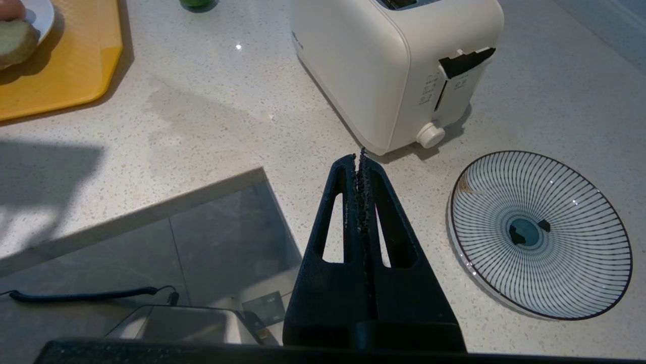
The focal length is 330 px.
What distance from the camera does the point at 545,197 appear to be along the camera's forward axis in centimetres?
38.3

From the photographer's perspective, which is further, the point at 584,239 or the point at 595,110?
the point at 595,110

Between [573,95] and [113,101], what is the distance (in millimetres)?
654

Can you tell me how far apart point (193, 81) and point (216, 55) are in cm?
5.8

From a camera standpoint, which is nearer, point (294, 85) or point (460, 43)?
point (460, 43)

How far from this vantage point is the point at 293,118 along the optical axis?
42.9 centimetres

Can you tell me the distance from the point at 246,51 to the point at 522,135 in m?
0.411

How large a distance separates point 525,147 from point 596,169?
3.68 inches

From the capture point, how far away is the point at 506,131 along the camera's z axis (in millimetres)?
441

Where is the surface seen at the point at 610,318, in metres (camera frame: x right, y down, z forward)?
(0.294, 0.139, 0.329)

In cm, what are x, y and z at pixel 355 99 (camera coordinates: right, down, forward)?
(3.4, -9.0, 35.0)

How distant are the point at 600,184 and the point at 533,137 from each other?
9.7 cm

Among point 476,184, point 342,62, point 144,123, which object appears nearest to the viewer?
point 342,62

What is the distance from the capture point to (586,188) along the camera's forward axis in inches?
14.50

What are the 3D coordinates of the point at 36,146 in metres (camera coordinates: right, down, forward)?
(-0.346, -0.044, 0.387)

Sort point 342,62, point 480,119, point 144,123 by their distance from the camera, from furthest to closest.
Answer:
point 480,119
point 144,123
point 342,62

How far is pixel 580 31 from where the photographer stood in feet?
1.814

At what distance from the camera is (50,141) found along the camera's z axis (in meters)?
0.391

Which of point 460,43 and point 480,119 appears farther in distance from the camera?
point 480,119

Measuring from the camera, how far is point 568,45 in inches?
21.00

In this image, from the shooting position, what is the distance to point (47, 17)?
46.9 cm

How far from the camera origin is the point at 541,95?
0.477 m

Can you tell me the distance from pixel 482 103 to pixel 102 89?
1.691ft
